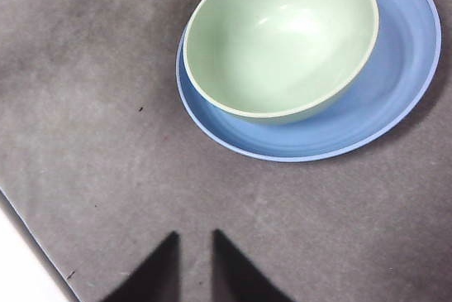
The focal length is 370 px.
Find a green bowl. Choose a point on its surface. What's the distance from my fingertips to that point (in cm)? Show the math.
Where the fingertips would meet: at (197, 243), depth ≈ 12.3 cm
Green bowl: at (280, 36), depth ≈ 32.3 cm
Forward = object depth - fingertip depth = 32.3 - 12.3 = 20.0 cm
Right of the fingertips ≈ 7.4 cm
Down from the fingertips ≈ -13.0 cm
Total distance = √(forward² + right² + down²) = √(20.0² + 7.4² + (-13.0)²) = 25.0 cm
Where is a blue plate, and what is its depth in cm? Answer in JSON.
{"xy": [396, 76], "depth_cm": 27.9}
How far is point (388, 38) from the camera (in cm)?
29.0
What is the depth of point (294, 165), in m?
0.29
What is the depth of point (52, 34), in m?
0.43
